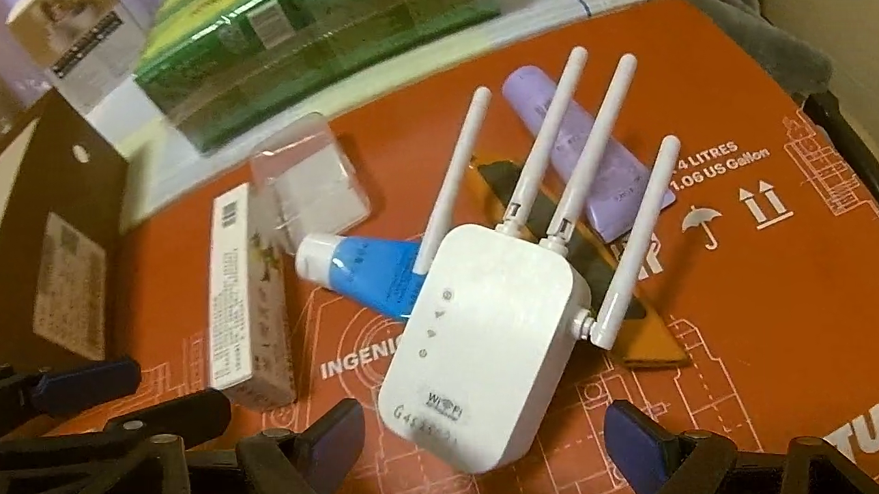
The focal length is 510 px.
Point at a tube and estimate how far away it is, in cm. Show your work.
Position in the image: (369, 271)
Endpoints: (348, 297), (371, 238)
Size in the image = √((371 - 348)² + (297 - 238)²) = 63 px
Real size ≈ 3.1 cm
Distance from the camera = focal length × real size / size in the image = 510 × 3.1 / 63 = 25.1 cm
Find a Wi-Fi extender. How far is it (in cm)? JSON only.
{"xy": [502, 311], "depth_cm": 18.4}
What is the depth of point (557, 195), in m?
0.262
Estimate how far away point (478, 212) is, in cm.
26.9
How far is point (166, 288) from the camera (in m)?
0.306
